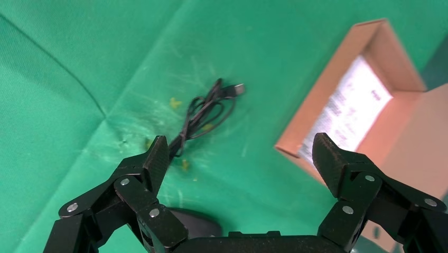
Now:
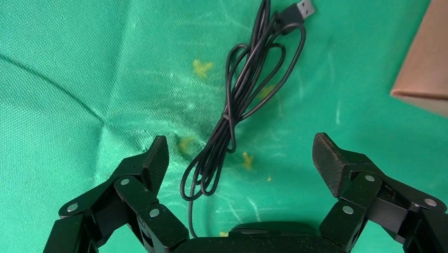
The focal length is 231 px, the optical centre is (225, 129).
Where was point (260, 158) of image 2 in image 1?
[193, 165]
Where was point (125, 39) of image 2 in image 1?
[136, 74]
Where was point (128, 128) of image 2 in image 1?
[119, 125]
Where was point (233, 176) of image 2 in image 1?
[173, 172]
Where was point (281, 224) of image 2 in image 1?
[194, 212]
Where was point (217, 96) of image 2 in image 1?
[179, 121]
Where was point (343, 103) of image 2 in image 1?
[248, 145]
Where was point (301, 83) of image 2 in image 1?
[228, 127]
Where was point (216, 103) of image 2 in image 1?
[177, 125]
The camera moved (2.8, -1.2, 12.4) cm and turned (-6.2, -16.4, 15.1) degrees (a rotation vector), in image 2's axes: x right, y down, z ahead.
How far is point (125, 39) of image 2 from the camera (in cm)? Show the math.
Same point in image 1: (136, 74)
Lens distortion: small
Corrected for the turn = (136, 74) rotated by (6.2, 16.4, -15.1) degrees = (191, 68)
Shift in x = 191 - 125 = 66 px
Pixels from centre = 191 - 225 = -34 px
Depth = (focal length * move right - pixels from centre * move ahead) / shift = (231 * 2.8 - (-34) * 12.4) / 66 = (646.8 - (-421.6)) / 66 = 1068.4 / 66 = 16.2 cm
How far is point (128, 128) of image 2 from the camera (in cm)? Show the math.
Same point in image 1: (119, 125)
Lens distortion: small
Corrected for the turn = (119, 125) rotated by (6.2, 16.4, -15.1) degrees = (190, 119)
Shift in x = 190 - 128 = 62 px
Pixels from centre = 190 - 225 = -35 px
Depth = (focal length * move right - pixels from centre * move ahead) / shift = (231 * 2.8 - (-35) * 12.4) / 62 = (646.8 - (-434)) / 62 = 1080.8 / 62 = 17.4 cm
